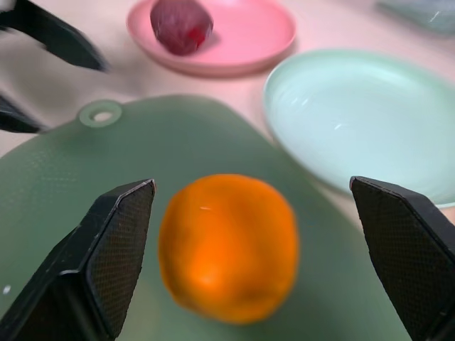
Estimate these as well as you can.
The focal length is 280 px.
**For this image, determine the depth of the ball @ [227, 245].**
Maybe 10.9 centimeters.

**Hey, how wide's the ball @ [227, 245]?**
Roughly 6.0 centimeters.

